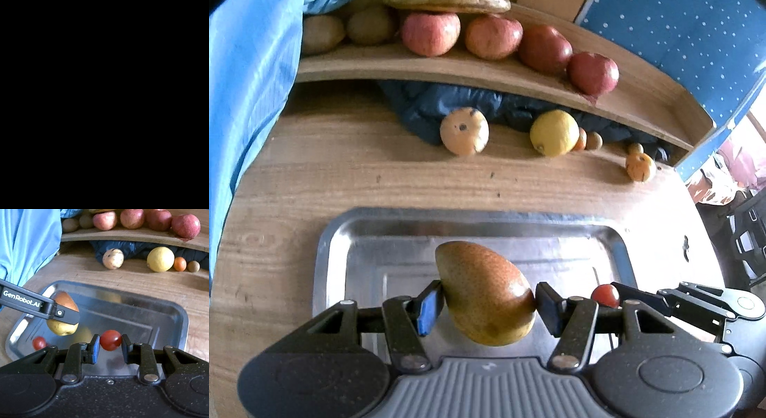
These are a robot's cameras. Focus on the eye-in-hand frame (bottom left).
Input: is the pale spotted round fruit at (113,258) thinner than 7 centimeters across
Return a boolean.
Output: true
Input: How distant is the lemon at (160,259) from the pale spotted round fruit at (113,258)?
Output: about 10 centimeters
